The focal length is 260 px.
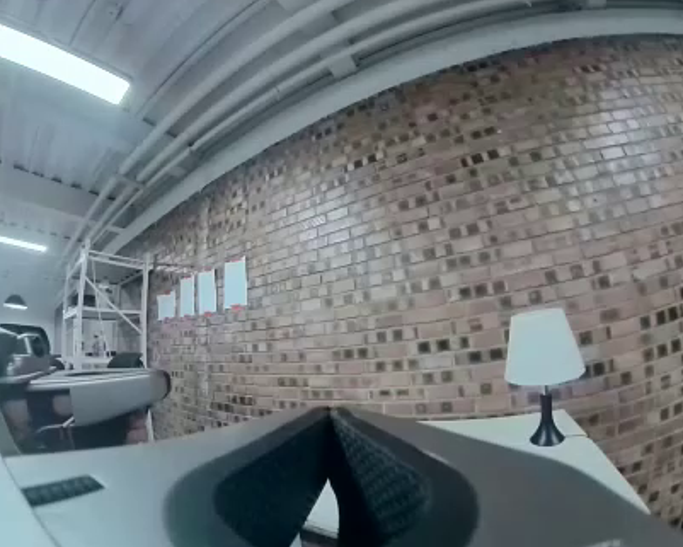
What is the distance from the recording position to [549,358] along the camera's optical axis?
50.5 cm

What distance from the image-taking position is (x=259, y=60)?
4.479 feet

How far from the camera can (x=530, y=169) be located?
84.7 centimetres

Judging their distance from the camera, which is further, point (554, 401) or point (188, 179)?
point (188, 179)

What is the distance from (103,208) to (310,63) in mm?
2806

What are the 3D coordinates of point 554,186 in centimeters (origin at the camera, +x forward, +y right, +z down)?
(79.7, 82.0, -33.2)

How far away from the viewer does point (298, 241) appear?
1.302 meters

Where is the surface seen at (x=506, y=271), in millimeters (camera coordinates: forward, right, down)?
(851, 606, -6)

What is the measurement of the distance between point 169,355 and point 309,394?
1.346 metres

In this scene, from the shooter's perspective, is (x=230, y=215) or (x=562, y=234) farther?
(x=230, y=215)

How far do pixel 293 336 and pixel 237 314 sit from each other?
0.432 m

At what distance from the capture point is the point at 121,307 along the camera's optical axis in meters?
2.377

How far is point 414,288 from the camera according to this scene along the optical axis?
100.2 centimetres

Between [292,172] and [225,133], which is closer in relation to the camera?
[292,172]

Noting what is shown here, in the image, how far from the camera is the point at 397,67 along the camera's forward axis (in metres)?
1.196

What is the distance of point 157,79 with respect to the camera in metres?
1.341

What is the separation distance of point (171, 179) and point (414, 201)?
2.314 m

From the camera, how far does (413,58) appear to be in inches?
45.74

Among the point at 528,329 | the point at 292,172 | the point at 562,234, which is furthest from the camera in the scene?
the point at 292,172

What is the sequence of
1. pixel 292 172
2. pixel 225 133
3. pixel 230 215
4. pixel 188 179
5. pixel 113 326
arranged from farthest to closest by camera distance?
pixel 113 326
pixel 188 179
pixel 225 133
pixel 230 215
pixel 292 172

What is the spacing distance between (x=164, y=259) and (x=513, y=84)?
2.711 meters

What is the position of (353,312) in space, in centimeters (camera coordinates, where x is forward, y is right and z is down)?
(110.5, 5.2, 17.1)

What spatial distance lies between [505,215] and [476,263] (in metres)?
0.219
